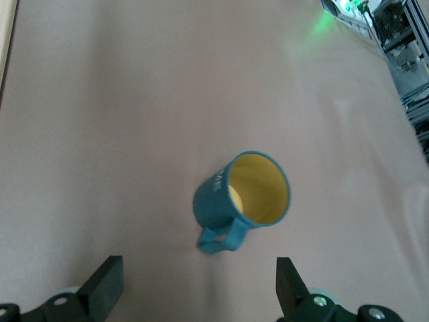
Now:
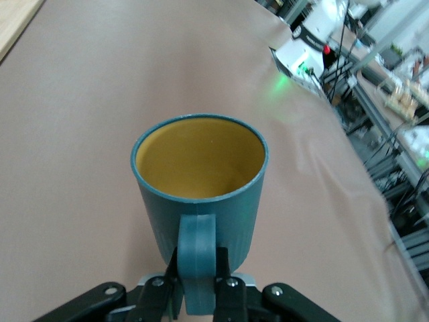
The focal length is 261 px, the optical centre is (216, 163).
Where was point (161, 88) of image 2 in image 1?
[202, 117]
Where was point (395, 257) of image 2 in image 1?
out of view
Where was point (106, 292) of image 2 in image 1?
on the gripper
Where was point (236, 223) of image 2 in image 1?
moved
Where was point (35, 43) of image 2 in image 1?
[43, 99]
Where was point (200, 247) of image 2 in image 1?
moved
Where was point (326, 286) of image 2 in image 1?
out of view
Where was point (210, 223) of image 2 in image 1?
moved
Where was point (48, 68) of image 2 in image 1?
[68, 136]
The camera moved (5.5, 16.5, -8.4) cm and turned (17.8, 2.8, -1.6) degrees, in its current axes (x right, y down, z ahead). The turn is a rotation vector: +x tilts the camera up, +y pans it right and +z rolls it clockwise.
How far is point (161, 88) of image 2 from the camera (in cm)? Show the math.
Match in image 1: (202, 117)
Lens distortion: small
Without the rotation = (202, 117) rotated by (-17.8, -2.8, 1.6) degrees = (189, 198)
Parallax in y = 198 - 88 = 110 px
Pixels from centre = 198 - 163 = 35 px
Depth = (focal length * move down - pixels from centre * move ahead) / parallax = (261 * 16.5 - 35 * (-8.4)) / 110 = (4306.5 - (-294)) / 110 = 4600.5 / 110 = 41.8 cm
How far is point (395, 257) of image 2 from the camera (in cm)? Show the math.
Match in image 1: out of view, so can't triangulate
Depth ~ 50.7 cm
